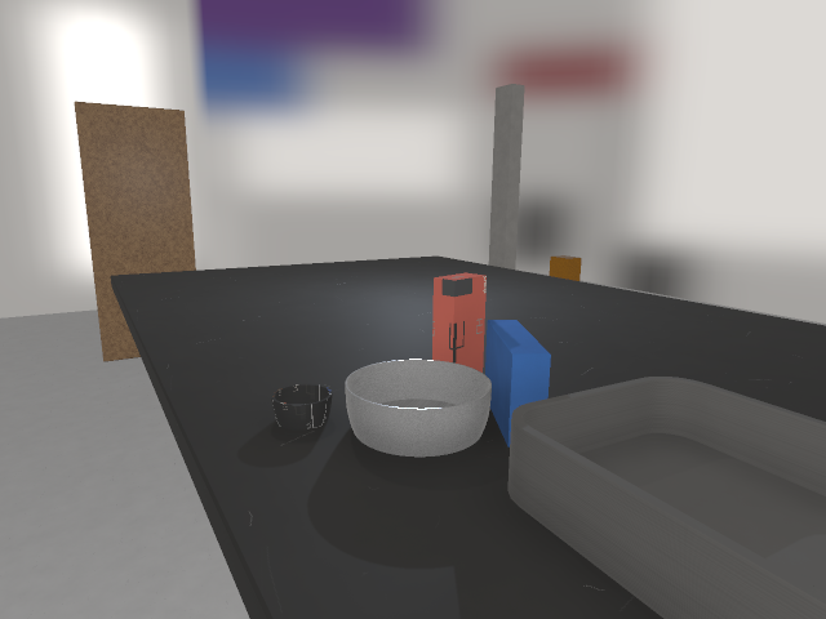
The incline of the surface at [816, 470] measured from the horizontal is 90 deg.
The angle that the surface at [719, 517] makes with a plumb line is 90 deg.
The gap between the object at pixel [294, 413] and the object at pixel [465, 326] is 11.3 centimetres.
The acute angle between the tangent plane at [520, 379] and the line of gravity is 0 deg.
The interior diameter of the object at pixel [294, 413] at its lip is 4.7 centimetres.
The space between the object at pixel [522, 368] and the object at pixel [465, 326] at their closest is 2.0 centimetres.
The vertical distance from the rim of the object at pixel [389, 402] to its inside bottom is 3.8 centimetres.
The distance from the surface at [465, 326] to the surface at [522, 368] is 12.6 centimetres.
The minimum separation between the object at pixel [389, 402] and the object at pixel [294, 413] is 1.5 centimetres.
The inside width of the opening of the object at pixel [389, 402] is 12.0 centimetres.
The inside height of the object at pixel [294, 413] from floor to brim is 1.9 centimetres.
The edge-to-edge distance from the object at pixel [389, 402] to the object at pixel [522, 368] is 0.8 centimetres.
